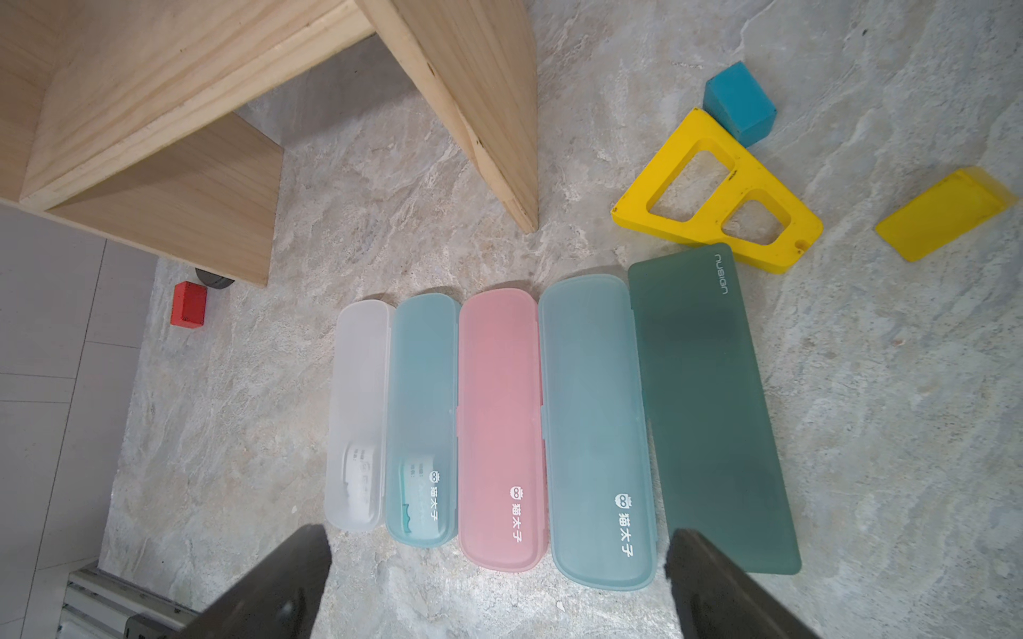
The depth of the teal block located at (737,100) relative to the red block located at (189,294), from the camera's perspective: closer.
In terms of distance from the viewer, the red block located at (189,294) is, compared with the dark green case located at (722,486), farther.
In the image, the red block located at (189,294) is, relative to the teal block located at (737,100), on the left.
The way the dark green case located at (722,486) must go, vertically in the frame, to land at the teal block located at (737,100) is up.
Which way the dark green case located at (722,486) moves to reach the red block located at (189,294), left or right in the image: left.
Looking at the image, the teal block located at (737,100) is positioned relative to the red block located at (189,294) in this vertical direction: up.
